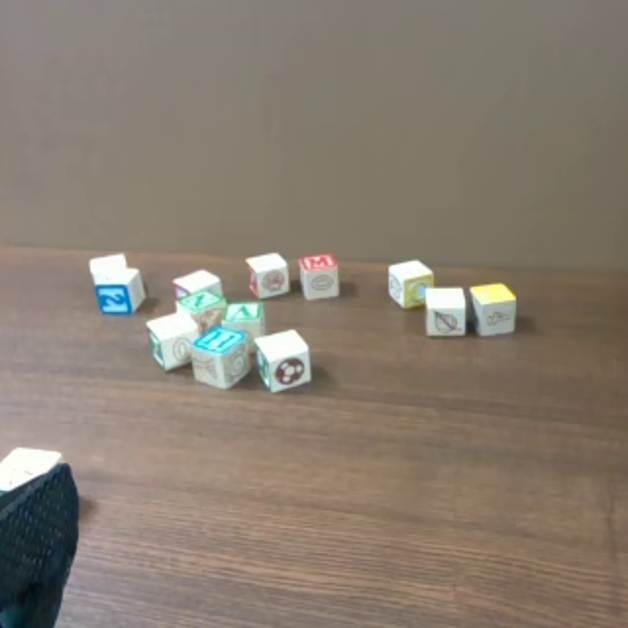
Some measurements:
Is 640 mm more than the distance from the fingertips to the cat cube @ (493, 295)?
yes

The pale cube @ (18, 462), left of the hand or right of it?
left

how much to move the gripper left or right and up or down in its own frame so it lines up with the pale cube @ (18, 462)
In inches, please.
7.8 in left and 6.5 in down

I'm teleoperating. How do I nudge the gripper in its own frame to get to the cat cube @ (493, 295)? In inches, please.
3.3 in right, 6.1 in down and 15.1 in forward

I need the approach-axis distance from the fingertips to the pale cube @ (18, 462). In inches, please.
7.7 in

